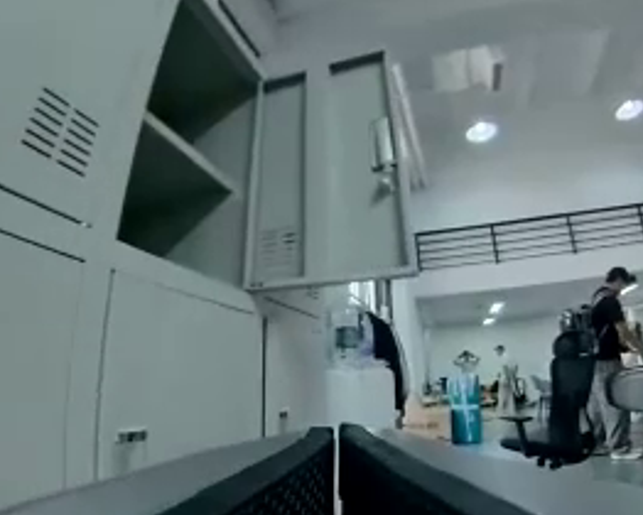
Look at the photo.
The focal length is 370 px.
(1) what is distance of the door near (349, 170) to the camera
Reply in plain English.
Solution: The camera sees the door near (349, 170) at a depth of 0.559 m.
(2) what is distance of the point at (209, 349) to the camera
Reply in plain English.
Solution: The camera sees the point at (209, 349) at a depth of 0.443 m.
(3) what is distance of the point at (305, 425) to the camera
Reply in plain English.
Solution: The camera sees the point at (305, 425) at a depth of 0.670 m.
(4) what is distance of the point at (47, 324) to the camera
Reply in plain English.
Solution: The camera sees the point at (47, 324) at a depth of 0.251 m.
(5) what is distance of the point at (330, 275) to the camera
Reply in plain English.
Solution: The camera sees the point at (330, 275) at a depth of 0.514 m.
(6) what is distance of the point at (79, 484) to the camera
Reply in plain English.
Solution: The camera sees the point at (79, 484) at a depth of 0.248 m.
